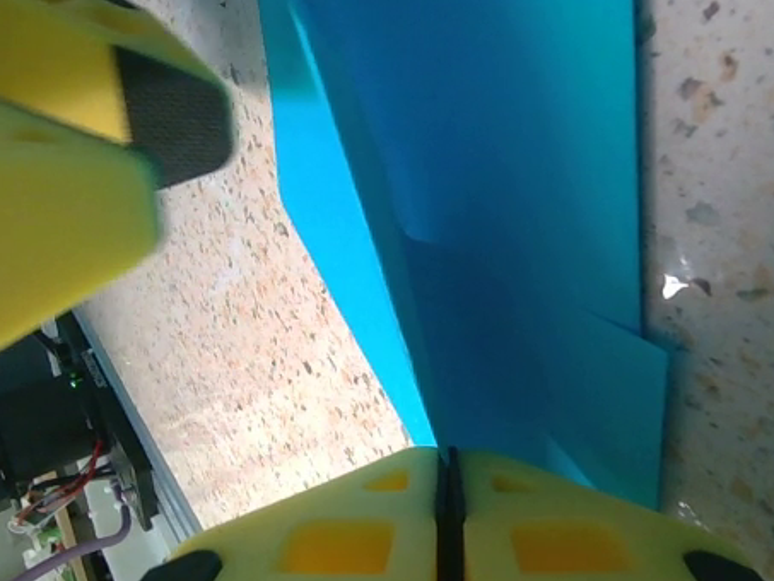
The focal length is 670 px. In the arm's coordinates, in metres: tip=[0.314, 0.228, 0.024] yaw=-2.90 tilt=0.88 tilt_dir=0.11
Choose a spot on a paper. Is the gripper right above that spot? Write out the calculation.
Paper: at (489, 123)
Going straight down, the gripper lands at: (530, 432)
Error right in the picture ≈ -0.009 m
Error up in the picture ≈ 0.047 m
Picture right, in the arm's axes = (cos(yaw), sin(yaw)) = (cos(-2.90), sin(-2.90)) = (-0.971, -0.239)
Picture up, in the arm's axes = (-sin(yaw), cos(yaw)) = (0.239, -0.971)
Move = error right * picture right + error up * picture up = -0.009 * (-0.971, -0.239) + 0.047 * (0.239, -0.971) = (0.020, -0.043) m
Goal = tip + move = (0.314, 0.228) + (0.020, -0.043) = (0.334, 0.185) m
Distance to move = sqrt(0.020^2 + (-0.043)^2) = 0.047 m
Lined up (within 0.02 m)? 0.047 >= 0.02, so no
